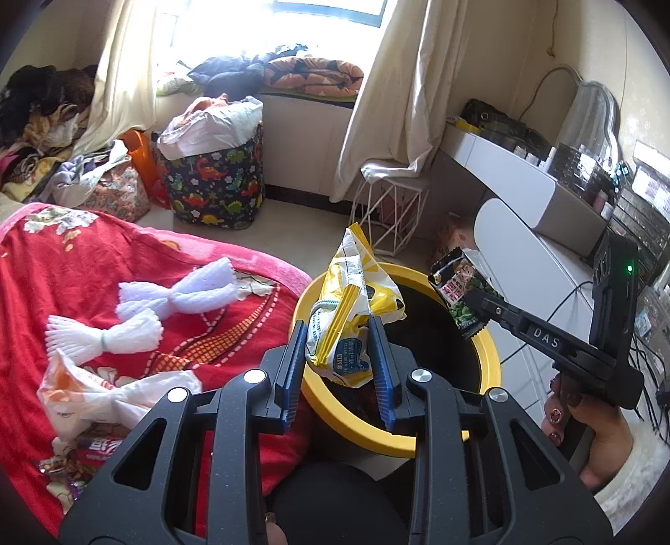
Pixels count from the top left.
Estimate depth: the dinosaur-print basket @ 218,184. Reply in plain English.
The depth of the dinosaur-print basket @ 218,184 is 101.5 cm.
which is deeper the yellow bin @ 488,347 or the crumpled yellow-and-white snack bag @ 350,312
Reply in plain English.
Of the yellow bin @ 488,347 and the crumpled yellow-and-white snack bag @ 350,312, the one with the larger depth is the yellow bin.
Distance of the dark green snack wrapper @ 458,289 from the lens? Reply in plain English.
Along the camera's viewing axis, the dark green snack wrapper @ 458,289 is 21.4 cm out.
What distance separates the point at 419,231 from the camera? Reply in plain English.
The range from the camera to the point at 419,231 is 148.2 cm.
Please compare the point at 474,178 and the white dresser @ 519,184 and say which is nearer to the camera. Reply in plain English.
Of the point at 474,178 and the white dresser @ 519,184, the camera is closer to the white dresser @ 519,184.
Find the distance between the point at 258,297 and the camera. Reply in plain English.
The distance between the lens and the point at 258,297 is 30.3 cm.
